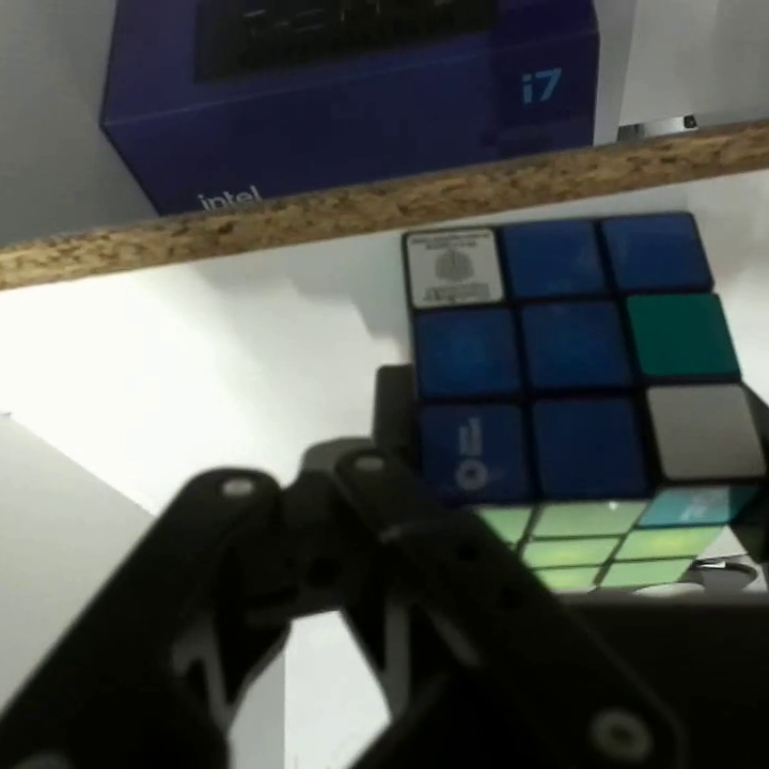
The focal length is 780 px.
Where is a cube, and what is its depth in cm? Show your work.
Position in the image: (577, 346)
Edges: (376, 419), (750, 396)
Apparent size = sqrt((750 - 376)^2 + (419 - 396)^2) = 375 px
Real size: about 6.7 cm
Depth = focal length * real size / apparent size = 780 * 6.7 / 375 = 13.9 cm
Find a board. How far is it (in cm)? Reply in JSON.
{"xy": [161, 363], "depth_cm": 19.2}
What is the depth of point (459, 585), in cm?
8.7
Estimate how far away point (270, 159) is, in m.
0.297
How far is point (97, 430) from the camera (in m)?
0.219
